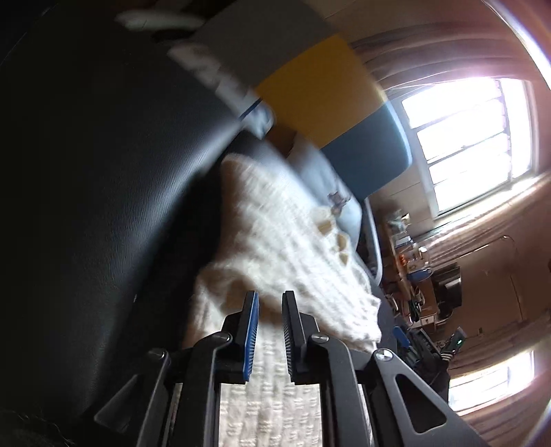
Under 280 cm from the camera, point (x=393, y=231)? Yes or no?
Yes.
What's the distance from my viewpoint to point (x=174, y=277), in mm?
Roughly 155 mm.
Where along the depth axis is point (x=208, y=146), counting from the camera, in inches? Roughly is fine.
Roughly 9 in.
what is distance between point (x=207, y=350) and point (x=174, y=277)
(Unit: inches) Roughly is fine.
Roughly 4 in.
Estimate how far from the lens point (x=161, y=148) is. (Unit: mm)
Roughly 178 mm.
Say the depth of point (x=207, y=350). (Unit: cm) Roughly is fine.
Roughly 7 cm.
